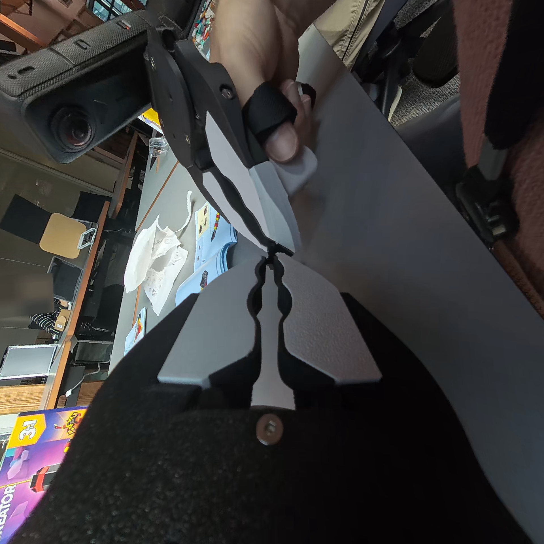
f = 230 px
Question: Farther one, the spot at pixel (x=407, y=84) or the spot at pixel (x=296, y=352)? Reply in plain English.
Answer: When the spot at pixel (x=407, y=84) and the spot at pixel (x=296, y=352) are compared by camera distance, the farther is the spot at pixel (x=407, y=84).

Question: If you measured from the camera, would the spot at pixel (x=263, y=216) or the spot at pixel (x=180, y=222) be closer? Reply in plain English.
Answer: In the comparison between the spot at pixel (x=263, y=216) and the spot at pixel (x=180, y=222), the closer to the camera is the spot at pixel (x=263, y=216).

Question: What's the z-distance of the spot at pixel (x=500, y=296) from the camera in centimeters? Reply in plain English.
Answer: The distance between the lens and the spot at pixel (x=500, y=296) is 10.1 centimeters.

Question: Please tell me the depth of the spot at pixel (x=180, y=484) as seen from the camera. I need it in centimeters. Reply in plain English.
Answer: The spot at pixel (x=180, y=484) appears at a camera distance of 4.2 centimeters.

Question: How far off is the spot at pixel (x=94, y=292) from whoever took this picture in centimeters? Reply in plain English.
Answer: Along the camera's viewing axis, the spot at pixel (x=94, y=292) is 168.1 centimeters out.

